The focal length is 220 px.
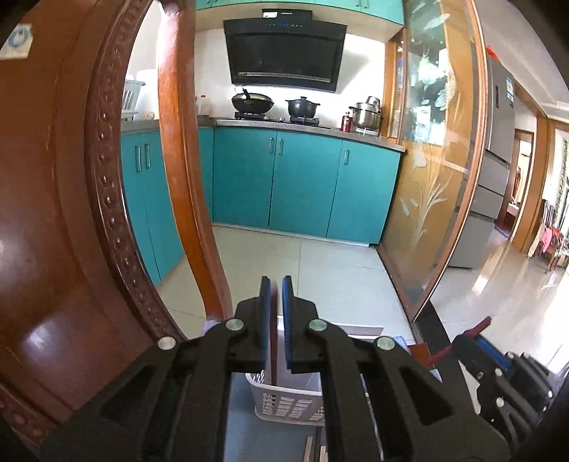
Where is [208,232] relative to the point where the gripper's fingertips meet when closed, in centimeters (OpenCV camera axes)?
(-7.8, -3.1, 11.7)

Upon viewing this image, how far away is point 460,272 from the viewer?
4.356 ft

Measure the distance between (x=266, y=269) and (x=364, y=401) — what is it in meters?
1.232

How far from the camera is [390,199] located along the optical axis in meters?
1.388

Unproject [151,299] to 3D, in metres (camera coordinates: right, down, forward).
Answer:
(-0.094, 0.053, 0.141)

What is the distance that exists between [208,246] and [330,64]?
69.11 inches

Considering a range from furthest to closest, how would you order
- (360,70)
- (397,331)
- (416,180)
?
1. (360,70)
2. (416,180)
3. (397,331)

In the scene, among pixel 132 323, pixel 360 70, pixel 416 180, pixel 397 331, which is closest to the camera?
pixel 132 323

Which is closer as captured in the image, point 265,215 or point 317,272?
point 317,272

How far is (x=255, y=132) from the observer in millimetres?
1321

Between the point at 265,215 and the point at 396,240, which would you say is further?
the point at 265,215

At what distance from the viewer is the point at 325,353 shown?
0.065 meters

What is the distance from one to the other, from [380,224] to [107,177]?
1636 millimetres

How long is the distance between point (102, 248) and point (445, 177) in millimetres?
1181

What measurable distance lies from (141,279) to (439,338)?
1.268 metres

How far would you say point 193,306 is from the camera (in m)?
0.940

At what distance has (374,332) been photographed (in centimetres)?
20.9

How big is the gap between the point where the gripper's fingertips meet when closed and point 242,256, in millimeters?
1239

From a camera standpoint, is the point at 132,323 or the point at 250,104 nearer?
the point at 132,323

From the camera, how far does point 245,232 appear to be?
1618mm

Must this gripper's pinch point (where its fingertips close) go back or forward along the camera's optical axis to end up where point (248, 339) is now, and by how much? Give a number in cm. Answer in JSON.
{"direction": "back", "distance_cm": 5.7}

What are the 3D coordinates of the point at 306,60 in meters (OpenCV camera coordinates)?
(0.239, -1.308, 1.312)

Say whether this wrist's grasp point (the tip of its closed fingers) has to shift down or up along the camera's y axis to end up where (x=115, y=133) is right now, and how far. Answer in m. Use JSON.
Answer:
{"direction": "up", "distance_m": 0.096}

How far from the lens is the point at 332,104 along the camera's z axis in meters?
1.600

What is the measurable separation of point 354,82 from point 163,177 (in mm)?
1705

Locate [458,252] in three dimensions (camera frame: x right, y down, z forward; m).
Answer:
(1.481, 0.190, 1.301)

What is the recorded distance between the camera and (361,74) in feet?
4.789
